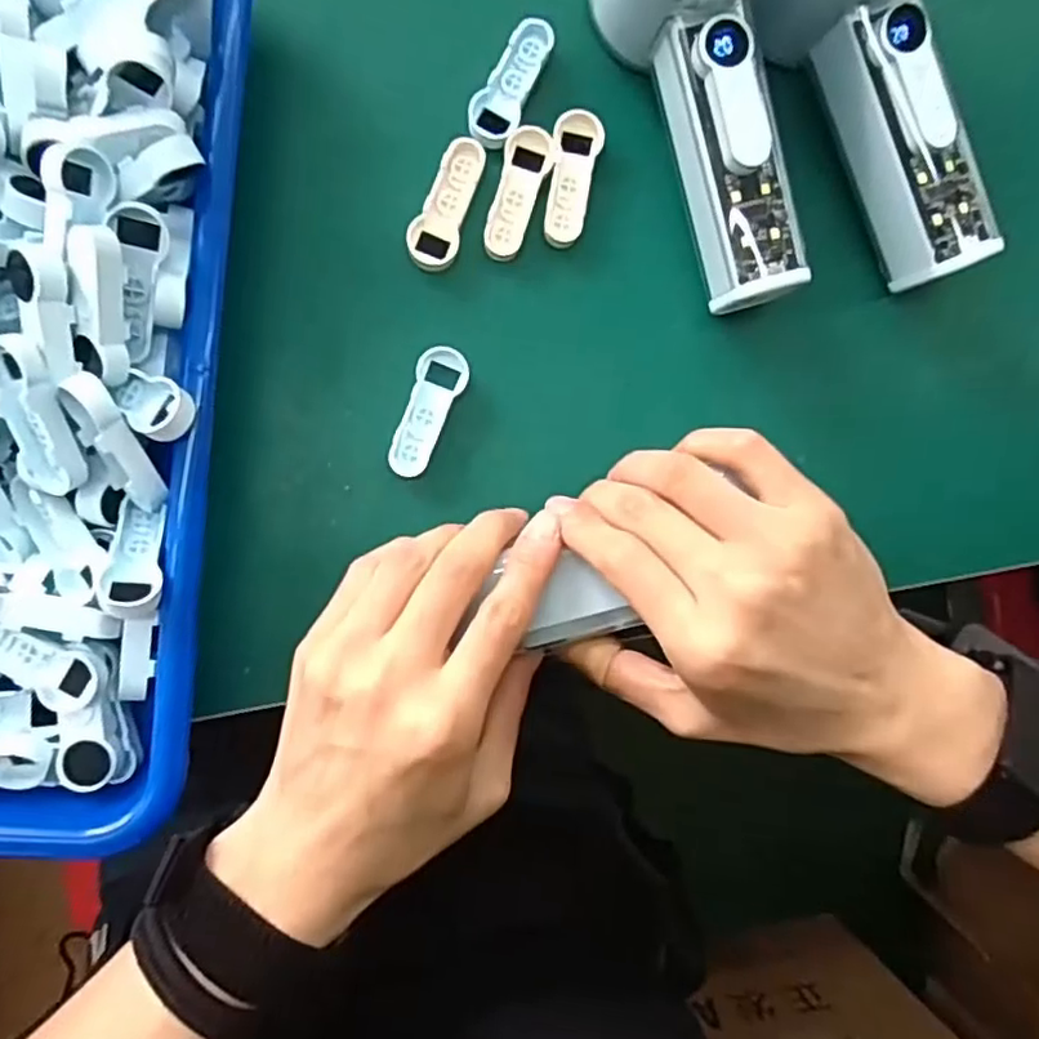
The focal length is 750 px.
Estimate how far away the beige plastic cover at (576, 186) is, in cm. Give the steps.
Edge pixels: (582, 109), (567, 248)
Actual size ≈ 5.4 cm
Apparent size = √((582 − 567)² + (248 − 109)²) = 140 px
Depth = focal length × actual size ÷ apparent size = 750 × 5.4 ÷ 140 = 28.9 cm
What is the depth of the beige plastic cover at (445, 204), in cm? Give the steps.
Edge pixels: (465, 137), (423, 270)
Actual size ≈ 5.4 cm
Apparent size = √((465 − 423)² + (270 − 137)²) = 139 px
Depth = focal length × actual size ÷ apparent size = 750 × 5.4 ÷ 139 = 29.1 cm
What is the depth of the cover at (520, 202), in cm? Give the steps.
Edge pixels: (536, 126), (502, 261)
Actual size ≈ 5.4 cm
Apparent size = √((536 − 502)² + (261 − 126)²) = 139 px
Depth = focal length × actual size ÷ apparent size = 750 × 5.4 ÷ 139 = 29.1 cm
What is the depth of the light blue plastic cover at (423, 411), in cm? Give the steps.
Edge pixels: (453, 347), (395, 475)
Actual size ≈ 5.3 cm
Apparent size = √((453 − 395)² + (475 − 347)²) = 141 px
Depth = focal length × actual size ÷ apparent size = 750 × 5.3 ÷ 141 = 28.2 cm
